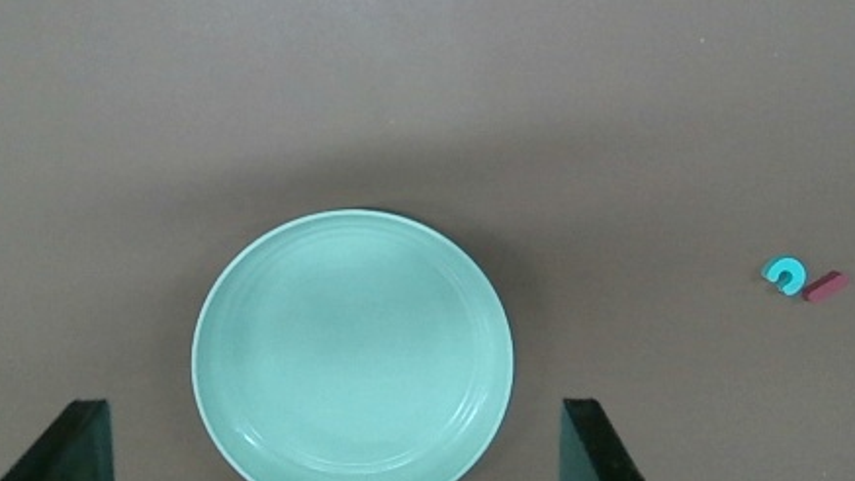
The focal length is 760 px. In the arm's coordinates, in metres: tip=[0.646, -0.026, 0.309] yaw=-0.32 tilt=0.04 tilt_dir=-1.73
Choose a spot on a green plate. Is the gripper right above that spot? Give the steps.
Green plate: pixel (353, 362)
Going straight down, the gripper lands at: (366, 165)
Gap right in the image ~ -0.012 m
Gap up in the image ~ -0.126 m
Image right, in the arm's axes = (cos(yaw), sin(yaw)) = (cos(-0.32), sin(-0.32)) = (0.949, -0.315)
Image up, in the arm's axes = (-sin(yaw), cos(yaw)) = (0.315, 0.949)
Move = gap right * image right + gap up * image up = -0.012 * (0.949, -0.315) + (-0.126) * (0.315, 0.949) = (-0.051, -0.116) m
Goal = tip + move = (0.646, -0.026) + (-0.051, -0.116) = (0.595, -0.142) m
Distance to move = sqrt((-0.051)**2 + (-0.116)**2) = 0.127 m
Lined up (within 0.02 m)? 0.127 >= 0.02, so no
